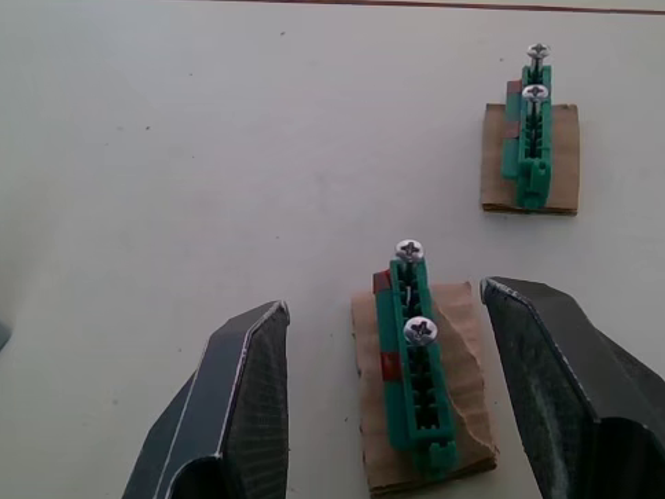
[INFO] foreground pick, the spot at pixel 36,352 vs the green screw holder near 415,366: the green screw holder near 415,366
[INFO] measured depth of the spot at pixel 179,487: 2.4 in
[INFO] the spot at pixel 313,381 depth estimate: 4.7 in
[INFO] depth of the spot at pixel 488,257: 5.3 in
